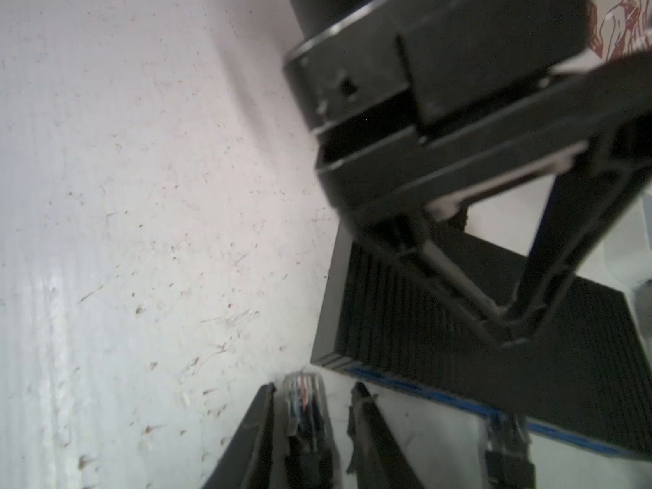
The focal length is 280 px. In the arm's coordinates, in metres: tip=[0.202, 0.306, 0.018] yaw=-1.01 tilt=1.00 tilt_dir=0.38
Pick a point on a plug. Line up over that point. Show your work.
Plug: pixel (303, 397)
Where the gripper would land: (303, 396)
Offset right in the image ≈ 0.000 m
Offset up in the image ≈ 0.000 m
Image right, in the arm's axes = (cos(yaw), sin(yaw)) = (cos(-1.01), sin(-1.01)) = (0.532, -0.847)
Image up, in the arm's axes = (-sin(yaw), cos(yaw)) = (0.847, 0.532)
Move = offset right · image right + offset up · image up = 0.000 · (0.532, -0.847) + 0.000 · (0.847, 0.532) = (0.000, 0.000) m
New position = tip + move = (0.202, 0.306) + (0.000, 0.000) = (0.202, 0.306) m
Length of the move = √(0.000² + 0.000²) = 0.000 m
Lined up already (within 0.02 m)? 0.000 < 0.02, so yes
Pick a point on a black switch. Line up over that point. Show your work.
Black switch: pixel (398, 333)
Where the gripper would land: (303, 396)
Offset right in the image ≈ 0.029 m
Offset up in the image ≈ 0.018 m
Image right, in the arm's axes = (cos(yaw), sin(yaw)) = (cos(-1.01), sin(-1.01)) = (0.532, -0.847)
Image up, in the arm's axes = (-sin(yaw), cos(yaw)) = (0.847, 0.532)
Move = offset right · image right + offset up · image up = 0.029 · (0.532, -0.847) + 0.018 · (0.847, 0.532) = (0.031, -0.015) m
New position = tip + move = (0.202, 0.306) + (0.031, -0.015) = (0.233, 0.291) m
Length of the move = √(0.031² + (-0.015)²) = 0.034 m
Lined up already (within 0.02 m)? 0.034 ≥ 0.02, so no
